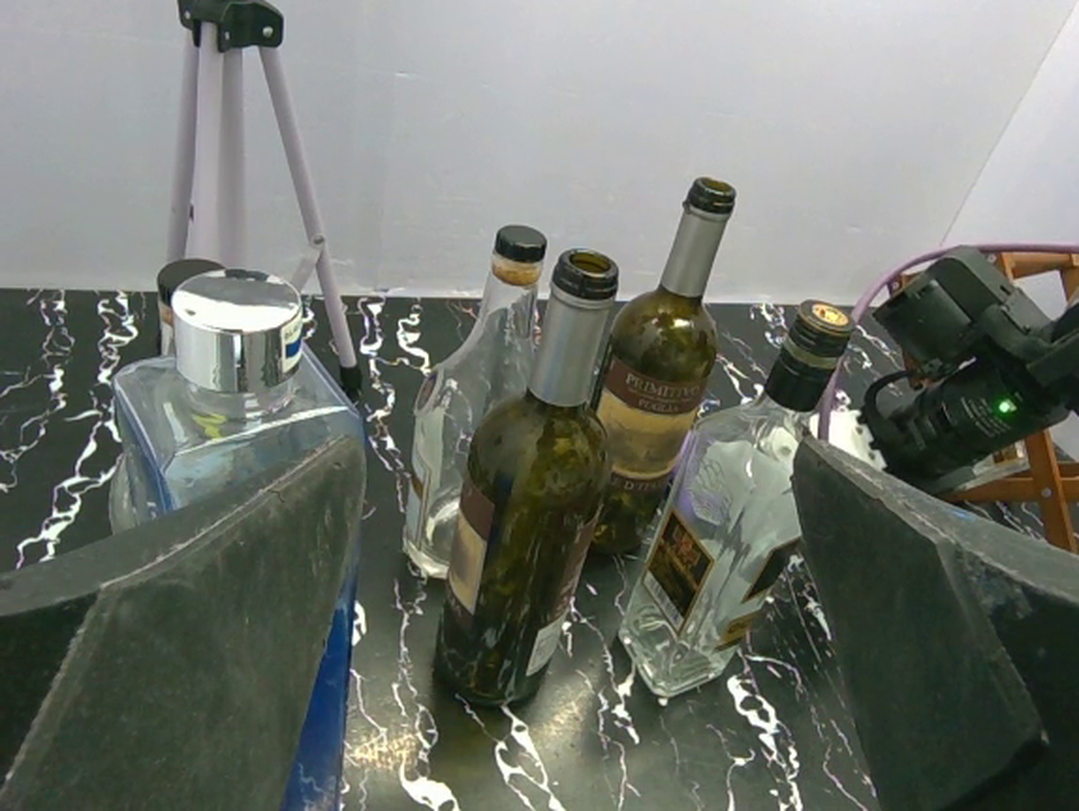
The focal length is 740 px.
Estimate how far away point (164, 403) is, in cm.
21.2
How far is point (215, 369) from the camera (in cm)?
20.4
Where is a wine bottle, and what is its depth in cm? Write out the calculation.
Location: (536, 473)
Edges: (468, 460), (601, 495)
Size in the image = √((601 - 468)² + (495 - 460)²) = 138 px
Actual size ≈ 6.9 cm
Depth = focal length × actual size / size in the image = 740 × 6.9 / 138 = 37.0 cm
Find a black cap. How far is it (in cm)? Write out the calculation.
Location: (519, 245)
Edges: (495, 239), (545, 247)
Size in the image = √((545 - 495)² + (247 - 239)²) = 51 px
Actual size ≈ 2.8 cm
Depth = focal length × actual size / size in the image = 740 × 2.8 / 51 = 40.6 cm
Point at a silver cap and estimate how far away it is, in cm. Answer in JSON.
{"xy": [235, 317], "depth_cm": 20.3}
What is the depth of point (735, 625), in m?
0.447
